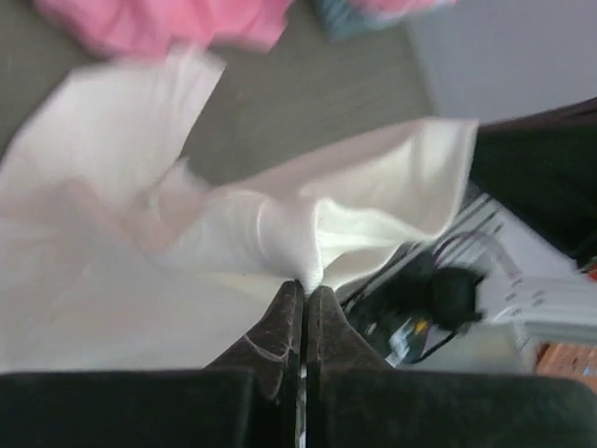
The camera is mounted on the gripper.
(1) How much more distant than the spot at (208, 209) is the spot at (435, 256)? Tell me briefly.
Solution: The spot at (435, 256) is 57.8 centimeters farther back.
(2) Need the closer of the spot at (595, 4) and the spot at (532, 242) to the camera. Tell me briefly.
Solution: Pretty sure it's the spot at (595, 4).
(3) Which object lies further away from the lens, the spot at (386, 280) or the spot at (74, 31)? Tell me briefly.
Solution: The spot at (386, 280) is further away.
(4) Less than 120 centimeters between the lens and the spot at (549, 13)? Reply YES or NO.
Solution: YES.
